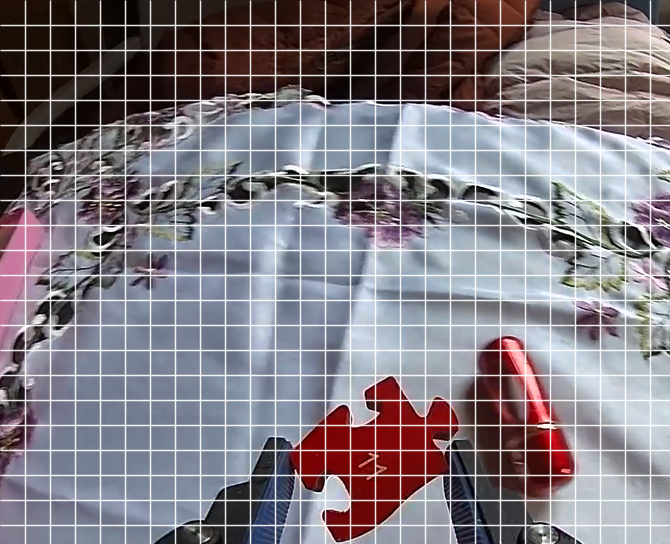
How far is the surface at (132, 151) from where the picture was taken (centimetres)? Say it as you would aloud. thirty-eight centimetres
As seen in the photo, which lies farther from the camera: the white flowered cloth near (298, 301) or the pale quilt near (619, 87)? the pale quilt
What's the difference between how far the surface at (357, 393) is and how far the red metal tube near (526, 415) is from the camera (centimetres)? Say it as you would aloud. four centimetres
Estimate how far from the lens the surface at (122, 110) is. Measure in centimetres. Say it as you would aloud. seventy-two centimetres
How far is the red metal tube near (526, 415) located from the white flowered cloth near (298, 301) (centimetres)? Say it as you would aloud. thirteen centimetres
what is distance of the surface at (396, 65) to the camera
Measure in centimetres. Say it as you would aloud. fifty-three centimetres
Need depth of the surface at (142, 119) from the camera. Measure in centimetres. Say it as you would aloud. thirty-nine centimetres
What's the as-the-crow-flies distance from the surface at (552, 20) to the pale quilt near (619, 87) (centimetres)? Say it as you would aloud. twenty-seven centimetres
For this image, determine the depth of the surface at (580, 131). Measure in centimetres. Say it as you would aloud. thirty-two centimetres
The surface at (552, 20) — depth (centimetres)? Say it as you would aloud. fifty-seven centimetres
